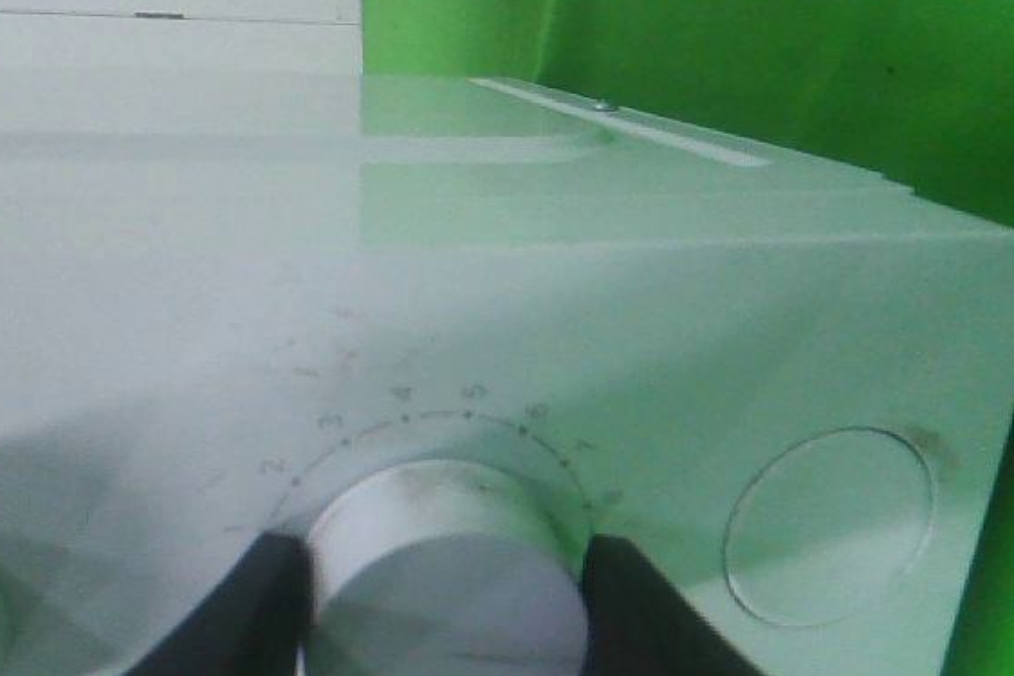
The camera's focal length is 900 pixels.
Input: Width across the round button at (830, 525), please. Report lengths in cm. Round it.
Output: About 3 cm across.
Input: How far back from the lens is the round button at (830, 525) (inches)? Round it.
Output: It's about 5 in away.
